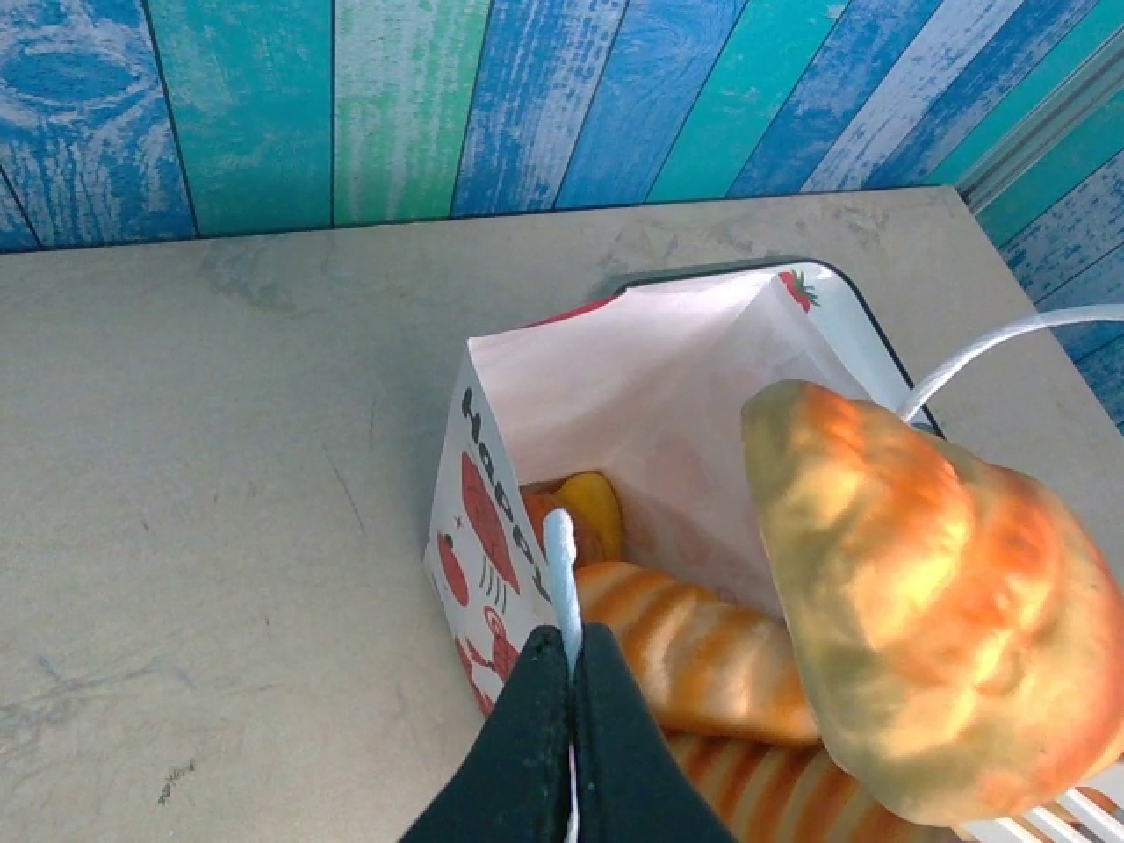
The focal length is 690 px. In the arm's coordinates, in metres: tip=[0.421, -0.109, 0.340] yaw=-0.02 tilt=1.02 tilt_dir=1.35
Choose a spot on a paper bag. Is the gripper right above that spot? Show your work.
Paper bag: pixel (629, 390)
Where the gripper would land: (393, 769)
Gap right in the picture ≈ 0.068 m
Gap up in the picture ≈ 0.137 m
Picture right, in the arm's axes = (cos(yaw), sin(yaw)) = (cos(-0.02), sin(-0.02)) = (1.000, -0.020)
Picture up, in the arm's axes = (-sin(yaw), cos(yaw)) = (0.020, 1.000)
Move = gap right × picture right + gap up × picture up = 0.068 × (1.000, -0.020) + 0.137 × (0.020, 1.000) = (0.071, 0.136) m
Target = tip + move = (0.421, -0.109) + (0.071, 0.136) = (0.492, 0.027) m
Distance to move = √(0.071² + 0.136²) = 0.153 m
Lined up (within 0.02 m)? 0.153 ≥ 0.02, so no
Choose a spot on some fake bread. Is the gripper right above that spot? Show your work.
Fake bread: pixel (775, 794)
Where the gripper would land: (393, 769)
Gap right in the picture ≈ 0.118 m
Gap up in the picture ≈ -0.015 m
Picture right, in the arm's axes = (cos(yaw), sin(yaw)) = (cos(-0.02), sin(-0.02)) = (1.000, -0.020)
Picture up, in the arm's axes = (-sin(yaw), cos(yaw)) = (0.020, 1.000)
Move = gap right × picture right + gap up × picture up = 0.118 × (1.000, -0.020) + (-0.015) × (0.020, 1.000) = (0.118, -0.017) m
Target = tip + move = (0.421, -0.109) + (0.118, -0.017) = (0.539, -0.126) m
Distance to move = √(0.118² + (-0.017)²) = 0.119 m
Lined up (within 0.02 m)? 0.119 ≥ 0.02, so no
